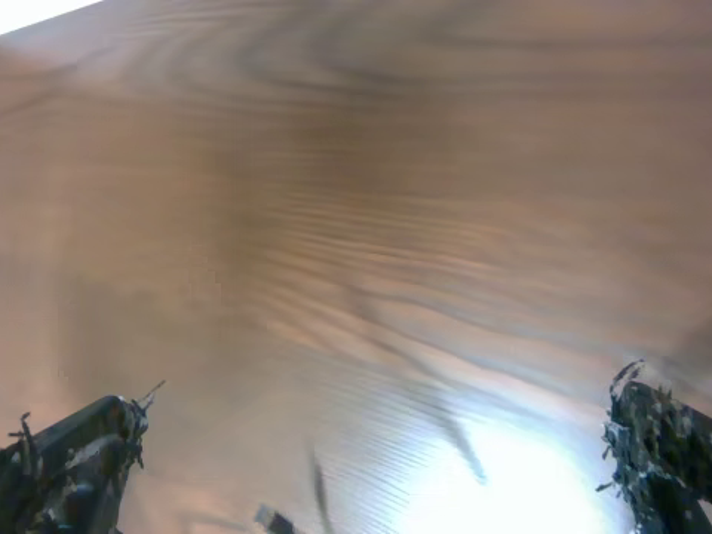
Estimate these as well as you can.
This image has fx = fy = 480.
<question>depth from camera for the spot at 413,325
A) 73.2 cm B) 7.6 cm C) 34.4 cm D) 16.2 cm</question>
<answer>C)</answer>
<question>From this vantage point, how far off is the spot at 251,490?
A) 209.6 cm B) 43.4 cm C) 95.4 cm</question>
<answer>B)</answer>
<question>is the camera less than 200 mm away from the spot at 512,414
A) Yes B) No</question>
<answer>B)</answer>
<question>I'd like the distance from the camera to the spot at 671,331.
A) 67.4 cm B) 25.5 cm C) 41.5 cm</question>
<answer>B)</answer>
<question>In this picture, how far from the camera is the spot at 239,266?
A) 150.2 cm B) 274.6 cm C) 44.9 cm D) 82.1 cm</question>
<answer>C)</answer>
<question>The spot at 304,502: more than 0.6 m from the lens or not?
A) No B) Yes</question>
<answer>A)</answer>
